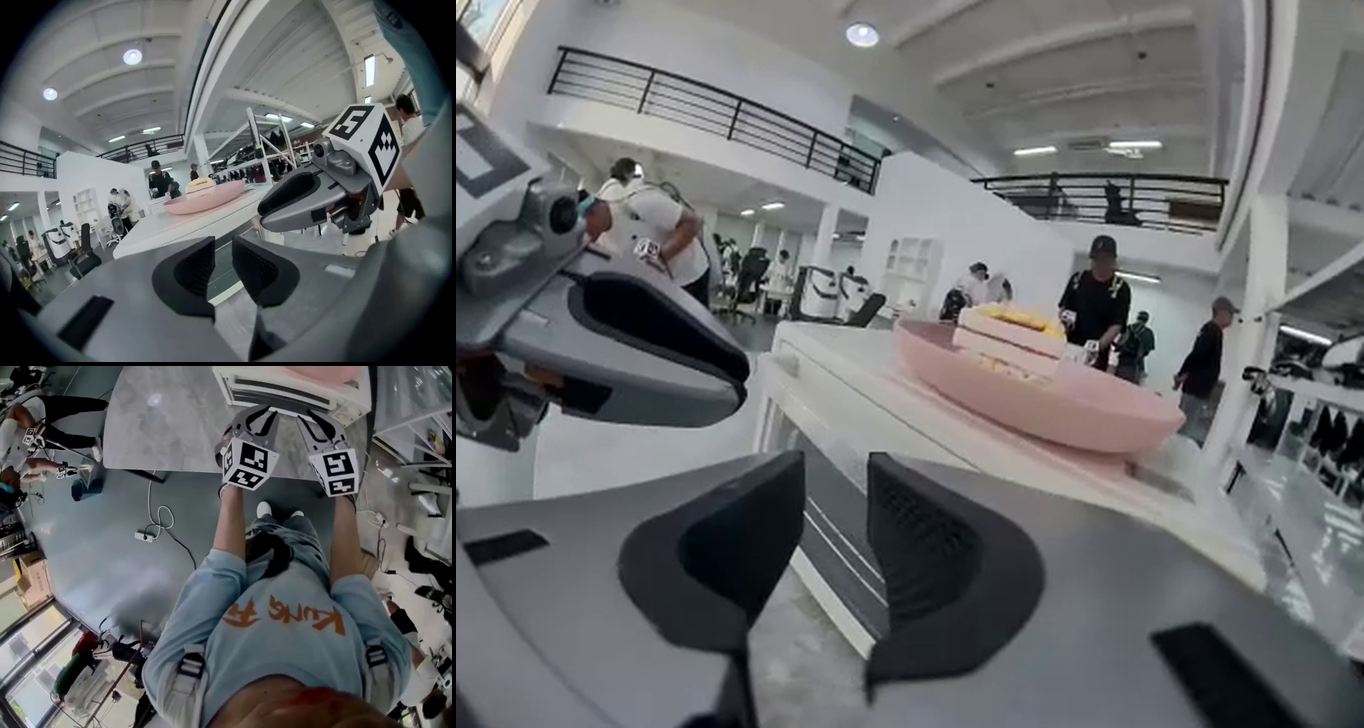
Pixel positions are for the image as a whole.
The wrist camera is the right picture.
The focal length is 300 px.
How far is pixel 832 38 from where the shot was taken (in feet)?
11.03

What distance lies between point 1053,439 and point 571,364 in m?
0.23

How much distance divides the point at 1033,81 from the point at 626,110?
23.088 ft

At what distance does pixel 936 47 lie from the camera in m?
3.77

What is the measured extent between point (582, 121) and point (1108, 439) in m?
5.96

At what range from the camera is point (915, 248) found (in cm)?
451.8

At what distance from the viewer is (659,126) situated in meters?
2.59

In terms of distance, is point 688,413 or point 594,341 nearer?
point 594,341

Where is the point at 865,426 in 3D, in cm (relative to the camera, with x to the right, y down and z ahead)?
(-3.1, 4.7, 22.2)

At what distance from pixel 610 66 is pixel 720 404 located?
6.02 m

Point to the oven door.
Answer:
(843,549)

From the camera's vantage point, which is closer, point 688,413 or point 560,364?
point 560,364

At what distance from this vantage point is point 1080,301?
7.401 ft

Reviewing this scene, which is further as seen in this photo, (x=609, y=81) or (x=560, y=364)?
(x=609, y=81)

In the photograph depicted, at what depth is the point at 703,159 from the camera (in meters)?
3.23

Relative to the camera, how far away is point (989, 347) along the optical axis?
0.795 feet

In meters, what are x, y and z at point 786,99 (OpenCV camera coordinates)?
(-1.900, -4.423, 3.561)

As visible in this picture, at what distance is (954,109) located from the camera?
5.32 metres
